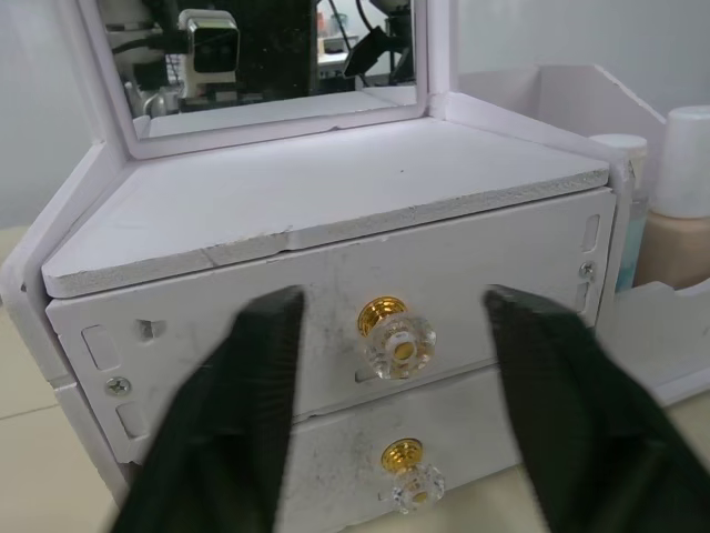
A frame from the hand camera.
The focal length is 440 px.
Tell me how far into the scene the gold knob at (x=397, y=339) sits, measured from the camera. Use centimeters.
It's about 12.2 centimeters away.
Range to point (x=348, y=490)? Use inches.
5.7 inches, roughly.
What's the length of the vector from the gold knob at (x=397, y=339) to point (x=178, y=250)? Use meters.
I get 0.062 meters.
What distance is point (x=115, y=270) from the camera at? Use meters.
About 0.099 meters from the camera.
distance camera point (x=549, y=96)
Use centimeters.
It's 29.5 centimeters away.
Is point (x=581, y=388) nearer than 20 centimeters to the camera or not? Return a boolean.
true
